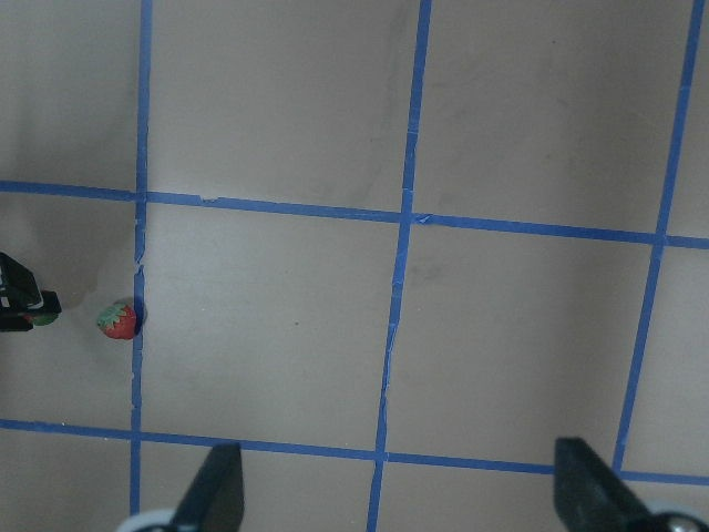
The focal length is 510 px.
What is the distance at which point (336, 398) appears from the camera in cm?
50.5

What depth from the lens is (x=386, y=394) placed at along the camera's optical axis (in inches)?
19.82

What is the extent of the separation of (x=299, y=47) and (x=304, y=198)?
0.13 metres

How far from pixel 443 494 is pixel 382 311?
0.20 m

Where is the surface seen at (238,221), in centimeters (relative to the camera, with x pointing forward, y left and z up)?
(47.6, 10.8, 4.3)

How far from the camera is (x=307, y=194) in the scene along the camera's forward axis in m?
0.47

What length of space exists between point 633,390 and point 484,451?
0.16 metres

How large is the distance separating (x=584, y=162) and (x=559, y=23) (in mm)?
122

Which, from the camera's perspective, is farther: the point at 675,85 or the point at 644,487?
the point at 644,487

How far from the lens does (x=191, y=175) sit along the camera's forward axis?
46.9 centimetres

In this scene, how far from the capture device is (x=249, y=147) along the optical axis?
1.524 feet

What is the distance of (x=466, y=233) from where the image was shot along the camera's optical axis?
47.6cm

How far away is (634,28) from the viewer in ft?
1.46

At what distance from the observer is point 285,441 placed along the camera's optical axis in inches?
20.19

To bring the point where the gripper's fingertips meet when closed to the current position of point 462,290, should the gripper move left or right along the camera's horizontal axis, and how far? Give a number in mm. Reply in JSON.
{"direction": "right", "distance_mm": 88}

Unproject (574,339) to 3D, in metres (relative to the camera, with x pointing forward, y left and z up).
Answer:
(0.493, -0.209, -0.069)

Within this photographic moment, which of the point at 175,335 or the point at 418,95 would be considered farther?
the point at 175,335

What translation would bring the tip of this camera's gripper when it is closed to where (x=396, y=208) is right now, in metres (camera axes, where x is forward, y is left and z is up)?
(0.312, -0.024, 0.112)

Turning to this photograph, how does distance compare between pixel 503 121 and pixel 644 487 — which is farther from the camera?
pixel 644 487

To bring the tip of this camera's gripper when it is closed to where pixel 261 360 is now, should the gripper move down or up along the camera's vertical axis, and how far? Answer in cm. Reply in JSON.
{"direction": "down", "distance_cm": 3.2}

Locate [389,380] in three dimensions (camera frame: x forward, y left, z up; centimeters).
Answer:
(50.1, -3.2, -11.0)

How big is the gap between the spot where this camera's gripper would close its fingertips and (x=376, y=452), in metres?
0.38

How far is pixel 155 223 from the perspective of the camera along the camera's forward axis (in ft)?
1.56

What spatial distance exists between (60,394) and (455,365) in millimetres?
389

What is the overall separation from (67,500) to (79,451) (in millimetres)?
58
